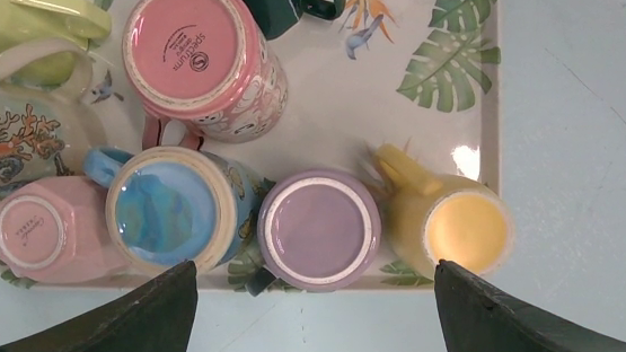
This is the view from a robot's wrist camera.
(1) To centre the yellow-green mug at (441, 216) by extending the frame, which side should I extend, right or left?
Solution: right
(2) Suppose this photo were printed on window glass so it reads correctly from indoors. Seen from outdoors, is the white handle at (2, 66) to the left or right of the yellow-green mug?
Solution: right
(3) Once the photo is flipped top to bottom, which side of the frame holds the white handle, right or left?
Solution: left
